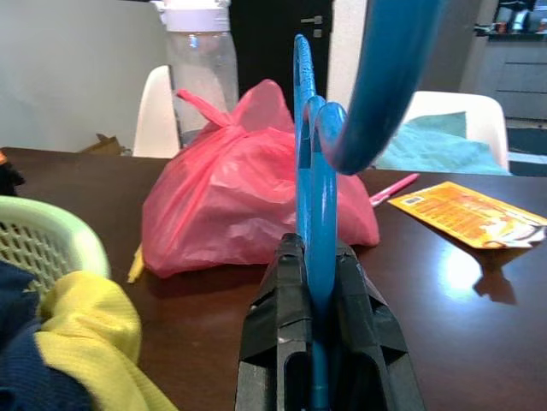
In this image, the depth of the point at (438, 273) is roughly 300 millimetres.
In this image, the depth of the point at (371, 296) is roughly 74 millimetres.
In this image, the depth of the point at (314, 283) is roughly 77 millimetres.
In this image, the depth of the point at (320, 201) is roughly 77 millimetres.
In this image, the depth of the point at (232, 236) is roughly 273 millimetres.
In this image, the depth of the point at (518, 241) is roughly 319 millimetres.
